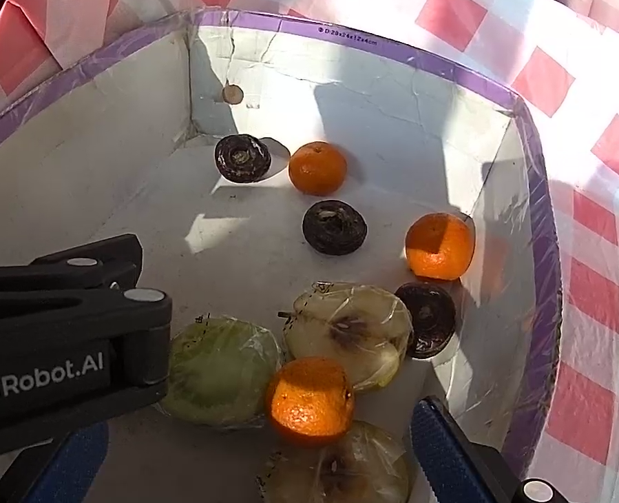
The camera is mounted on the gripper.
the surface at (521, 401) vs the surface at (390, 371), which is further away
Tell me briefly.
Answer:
Farther: the surface at (390, 371)
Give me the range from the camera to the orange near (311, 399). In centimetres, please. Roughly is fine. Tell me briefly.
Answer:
About 16 cm from the camera.
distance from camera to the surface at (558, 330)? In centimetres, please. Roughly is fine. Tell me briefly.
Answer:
About 12 cm.
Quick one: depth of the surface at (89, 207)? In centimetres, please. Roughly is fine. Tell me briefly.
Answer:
The camera is 26 cm from the surface at (89, 207).
